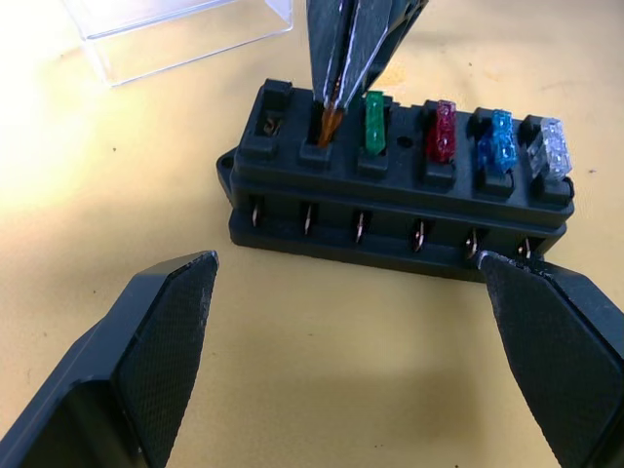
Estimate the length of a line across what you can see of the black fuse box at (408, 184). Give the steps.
True size ~ 10.7 cm
Edges: (221, 157), (572, 209)
Apparent size = sqrt((572 - 221)**2 + (209 - 157)**2) = 355 px
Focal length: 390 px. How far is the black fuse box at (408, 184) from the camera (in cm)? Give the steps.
Distance from the camera = focal length * true size / apparent size = 390 * 10.7 / 355 = 11.8 cm
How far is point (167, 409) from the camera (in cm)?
6.9
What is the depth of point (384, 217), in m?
0.112
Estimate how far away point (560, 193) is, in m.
0.101
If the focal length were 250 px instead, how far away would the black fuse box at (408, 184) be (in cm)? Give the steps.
Distance from the camera = focal length * true size / apparent size = 250 * 10.7 / 355 = 7.5 cm
